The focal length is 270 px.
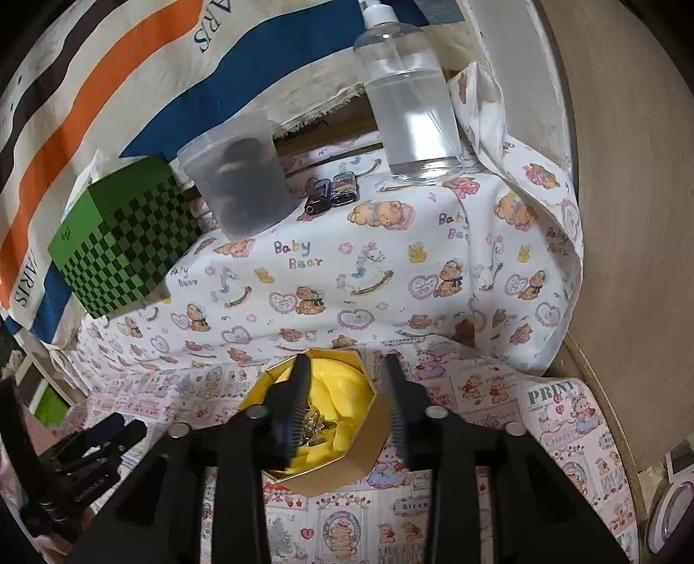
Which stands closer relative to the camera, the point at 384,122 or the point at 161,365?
the point at 384,122

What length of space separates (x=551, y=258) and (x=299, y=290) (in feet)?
0.816

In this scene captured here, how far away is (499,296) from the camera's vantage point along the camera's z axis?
0.754 ft

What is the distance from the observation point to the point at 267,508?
0.155 metres

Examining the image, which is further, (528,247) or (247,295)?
(247,295)

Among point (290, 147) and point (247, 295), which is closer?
point (247, 295)

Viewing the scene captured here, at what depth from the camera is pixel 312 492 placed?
0.150 m

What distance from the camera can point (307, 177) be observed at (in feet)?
0.918

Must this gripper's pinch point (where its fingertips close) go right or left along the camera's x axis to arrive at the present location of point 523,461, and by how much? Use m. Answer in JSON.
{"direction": "right", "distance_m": 0.046}

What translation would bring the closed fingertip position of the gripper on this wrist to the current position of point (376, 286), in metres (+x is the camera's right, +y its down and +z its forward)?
(0.023, -0.042, 0.095)

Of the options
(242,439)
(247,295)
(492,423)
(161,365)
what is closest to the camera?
(242,439)

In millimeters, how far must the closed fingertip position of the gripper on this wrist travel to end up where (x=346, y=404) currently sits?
83

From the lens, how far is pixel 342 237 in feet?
0.660

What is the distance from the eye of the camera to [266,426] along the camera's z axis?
0.073 metres

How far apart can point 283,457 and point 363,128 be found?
1.028ft

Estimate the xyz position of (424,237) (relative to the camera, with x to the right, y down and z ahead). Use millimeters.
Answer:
(61, -43, 200)

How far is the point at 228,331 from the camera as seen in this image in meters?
0.269

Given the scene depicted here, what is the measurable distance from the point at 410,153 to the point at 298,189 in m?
0.134

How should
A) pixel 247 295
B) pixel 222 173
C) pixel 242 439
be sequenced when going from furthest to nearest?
pixel 247 295 > pixel 222 173 > pixel 242 439

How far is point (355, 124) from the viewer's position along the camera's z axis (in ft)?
0.881

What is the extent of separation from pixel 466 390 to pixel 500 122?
225 mm

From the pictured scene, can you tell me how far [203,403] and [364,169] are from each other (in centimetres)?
32.6

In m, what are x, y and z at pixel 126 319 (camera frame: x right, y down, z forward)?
(-0.303, 0.037, 0.270)

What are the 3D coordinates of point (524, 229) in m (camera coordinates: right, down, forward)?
(0.152, -0.054, 0.187)

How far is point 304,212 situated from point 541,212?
8.29 inches

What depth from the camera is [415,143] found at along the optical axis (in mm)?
203

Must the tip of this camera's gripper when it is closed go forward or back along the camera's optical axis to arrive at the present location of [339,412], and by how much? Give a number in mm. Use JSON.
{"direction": "forward", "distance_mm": 67}
